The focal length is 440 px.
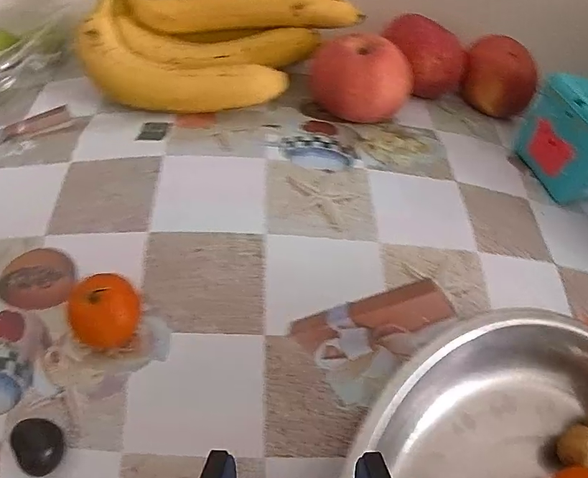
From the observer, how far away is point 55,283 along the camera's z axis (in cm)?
22.0

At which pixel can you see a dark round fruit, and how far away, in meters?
[38, 447], 0.153 meters

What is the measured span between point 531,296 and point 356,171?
14.0 centimetres

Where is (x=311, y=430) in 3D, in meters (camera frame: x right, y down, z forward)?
(0.008, 0.088, 0.189)

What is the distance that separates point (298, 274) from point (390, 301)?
0.172 ft

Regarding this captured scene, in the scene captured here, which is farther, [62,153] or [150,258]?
[62,153]

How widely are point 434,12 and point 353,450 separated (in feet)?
1.340

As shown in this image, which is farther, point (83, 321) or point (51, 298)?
point (51, 298)

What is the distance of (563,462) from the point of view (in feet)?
0.596

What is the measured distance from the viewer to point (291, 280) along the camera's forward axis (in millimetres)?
236

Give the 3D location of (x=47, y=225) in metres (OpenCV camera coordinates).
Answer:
(-0.150, -0.016, 0.242)

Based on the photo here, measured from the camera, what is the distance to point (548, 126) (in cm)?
29.7

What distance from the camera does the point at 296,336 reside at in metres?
0.217

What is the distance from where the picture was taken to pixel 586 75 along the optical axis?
0.420 m

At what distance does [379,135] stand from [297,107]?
0.066 meters

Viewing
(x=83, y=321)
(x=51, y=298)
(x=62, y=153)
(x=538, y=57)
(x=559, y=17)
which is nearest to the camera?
(x=83, y=321)

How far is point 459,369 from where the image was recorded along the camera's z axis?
19.7cm

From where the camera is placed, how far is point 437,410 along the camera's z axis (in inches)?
7.69

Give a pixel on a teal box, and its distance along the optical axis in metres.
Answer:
[577, 146], 0.278 metres
